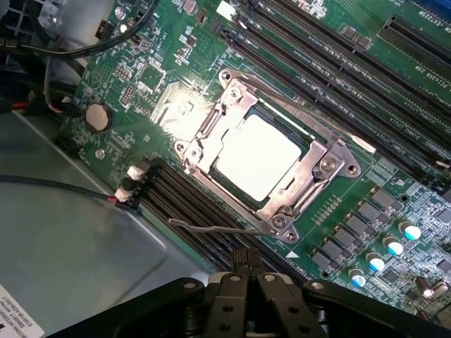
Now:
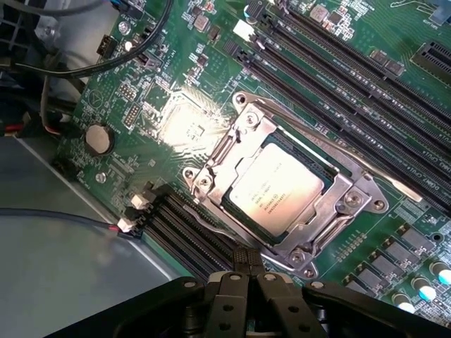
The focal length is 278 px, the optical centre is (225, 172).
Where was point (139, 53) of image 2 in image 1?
[133, 35]
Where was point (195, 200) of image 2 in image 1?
[186, 171]
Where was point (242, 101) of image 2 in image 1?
[227, 77]
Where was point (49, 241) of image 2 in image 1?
[52, 206]
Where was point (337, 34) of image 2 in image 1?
[311, 13]
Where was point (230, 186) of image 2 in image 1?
[217, 156]
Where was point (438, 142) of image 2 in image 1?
[403, 110]
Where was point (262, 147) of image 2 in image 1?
[245, 119]
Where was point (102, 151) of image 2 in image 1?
[101, 128]
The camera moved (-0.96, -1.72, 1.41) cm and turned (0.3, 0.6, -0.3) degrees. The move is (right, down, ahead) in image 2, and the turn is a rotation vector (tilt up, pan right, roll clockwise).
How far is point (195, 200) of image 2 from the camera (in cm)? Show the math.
In image 1: (186, 171)
Lens distortion: small
Without the rotation = (186, 171) rotated by (-0.3, -0.6, 0.3) degrees = (183, 172)
Parallax in y = 172 - 200 = -28 px
Pixels from centre = 172 - 172 = 0 px
Depth = (focal length * move down - pixels from centre * move ahead) / parallax = (278 * (-1.72) - 0 * 1.41) / (-28) = (-478.16 - 0) / (-28) = -478.16 / (-28) = 17.1 cm
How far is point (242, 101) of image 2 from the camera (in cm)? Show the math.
In image 1: (227, 77)
Lens distortion: small
Without the rotation = (227, 77) rotated by (-0.3, -0.6, 0.3) degrees = (225, 79)
Parallax in y = 79 - 101 = -22 px
Pixels from centre = 79 - 172 = -93 px
Depth = (focal length * move down - pixels from centre * move ahead) / parallax = (278 * (-1.72) - (-93) * 1.41) / (-22) = (-478.16 - (-131.13)) / (-22) = -347.03 / (-22) = 15.8 cm
